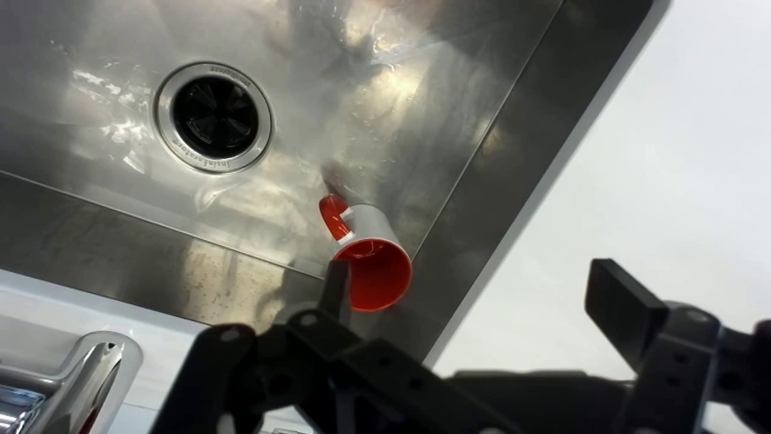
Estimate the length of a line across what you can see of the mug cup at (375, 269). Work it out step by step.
Physical size: about 12.0 cm
Opposite edges: (350, 206), (390, 305)
Apparent size = sqrt((390 - 350)^2 + (305 - 206)^2) = 107 px
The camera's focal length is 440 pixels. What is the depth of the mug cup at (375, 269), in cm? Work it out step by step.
Depth = focal length * physical size / apparent size = 440 * 12.0 / 107 = 49.3 cm
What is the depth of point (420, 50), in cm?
47.2
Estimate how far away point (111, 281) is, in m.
0.397
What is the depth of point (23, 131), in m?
0.448
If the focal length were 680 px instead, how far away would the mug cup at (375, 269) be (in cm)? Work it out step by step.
Depth = focal length * physical size / apparent size = 680 * 12.0 / 107 = 76.3 cm
